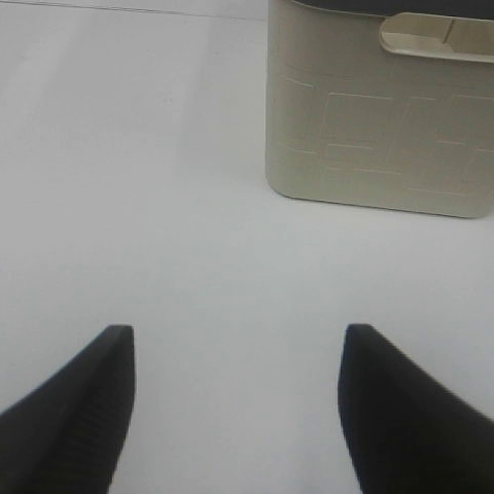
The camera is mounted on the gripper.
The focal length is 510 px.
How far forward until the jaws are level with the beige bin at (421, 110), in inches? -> 10.8 inches.
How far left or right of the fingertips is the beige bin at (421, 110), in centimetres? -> Right 13.7 centimetres.
